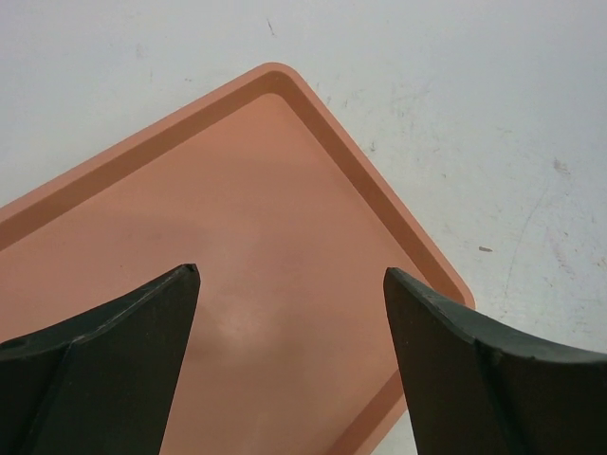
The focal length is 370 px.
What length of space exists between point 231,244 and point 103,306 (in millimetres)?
140

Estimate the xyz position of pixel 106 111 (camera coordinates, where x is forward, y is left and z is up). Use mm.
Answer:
(255, 134, 83)

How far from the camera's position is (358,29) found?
33.3 cm

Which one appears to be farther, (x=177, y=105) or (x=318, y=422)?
(x=177, y=105)

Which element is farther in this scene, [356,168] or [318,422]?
[356,168]

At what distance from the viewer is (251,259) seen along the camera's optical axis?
24.1cm

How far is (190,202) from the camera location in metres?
0.239

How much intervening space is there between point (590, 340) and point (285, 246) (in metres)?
0.271

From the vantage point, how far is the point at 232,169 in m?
0.252

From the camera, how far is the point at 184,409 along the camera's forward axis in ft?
0.685

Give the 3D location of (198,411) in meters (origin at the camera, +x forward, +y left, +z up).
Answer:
(0.211, 0.058, -0.102)

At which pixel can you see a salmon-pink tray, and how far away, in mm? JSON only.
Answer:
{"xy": [285, 191], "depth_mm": 258}

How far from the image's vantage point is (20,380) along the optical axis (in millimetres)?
58

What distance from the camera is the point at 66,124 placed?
9.68 inches

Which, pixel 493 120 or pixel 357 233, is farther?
pixel 493 120

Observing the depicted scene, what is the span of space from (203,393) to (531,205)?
0.310 m

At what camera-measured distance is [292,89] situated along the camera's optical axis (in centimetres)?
26.2

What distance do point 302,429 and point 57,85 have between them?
276 mm
